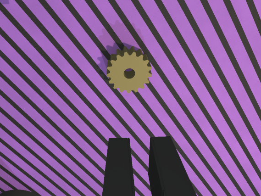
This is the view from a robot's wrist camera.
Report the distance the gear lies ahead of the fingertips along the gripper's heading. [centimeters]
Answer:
15.8 cm
